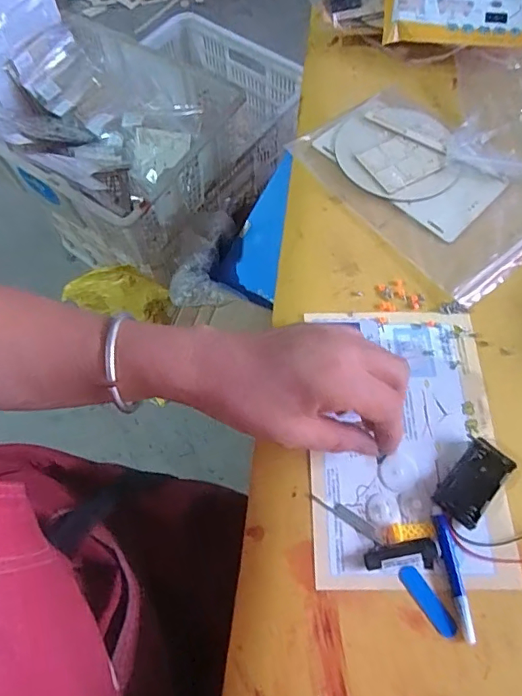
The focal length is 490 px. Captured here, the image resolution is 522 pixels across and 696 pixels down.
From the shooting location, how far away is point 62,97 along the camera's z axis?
1.014m

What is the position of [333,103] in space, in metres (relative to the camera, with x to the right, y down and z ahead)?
(0.081, -0.272, 0.545)

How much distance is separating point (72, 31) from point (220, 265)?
63.1 centimetres

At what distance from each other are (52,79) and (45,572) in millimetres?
1095

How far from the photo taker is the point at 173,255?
109.8cm

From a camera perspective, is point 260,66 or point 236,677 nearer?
point 236,677

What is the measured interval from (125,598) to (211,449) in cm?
80.3

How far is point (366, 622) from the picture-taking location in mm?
319

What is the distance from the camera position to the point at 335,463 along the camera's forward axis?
14.10 inches

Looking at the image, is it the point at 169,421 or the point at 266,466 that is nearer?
the point at 266,466

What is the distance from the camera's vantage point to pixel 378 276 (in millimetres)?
428

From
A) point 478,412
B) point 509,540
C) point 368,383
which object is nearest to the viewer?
point 368,383

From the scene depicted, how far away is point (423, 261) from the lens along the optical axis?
433 millimetres

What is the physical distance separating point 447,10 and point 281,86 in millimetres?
839

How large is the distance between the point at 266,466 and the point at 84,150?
2.781 ft

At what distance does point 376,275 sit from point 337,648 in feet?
0.937

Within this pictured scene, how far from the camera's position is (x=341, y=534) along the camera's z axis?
13.34 inches

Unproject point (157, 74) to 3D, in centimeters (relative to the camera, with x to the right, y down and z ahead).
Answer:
(-20.5, -54.3, 96.9)

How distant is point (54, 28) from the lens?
39.79 inches

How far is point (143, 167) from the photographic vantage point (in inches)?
37.77

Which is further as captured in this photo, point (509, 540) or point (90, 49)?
point (90, 49)

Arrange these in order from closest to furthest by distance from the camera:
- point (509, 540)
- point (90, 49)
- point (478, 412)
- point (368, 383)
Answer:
point (368, 383), point (509, 540), point (478, 412), point (90, 49)

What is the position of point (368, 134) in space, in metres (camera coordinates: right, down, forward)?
(0.107, -0.213, 0.486)
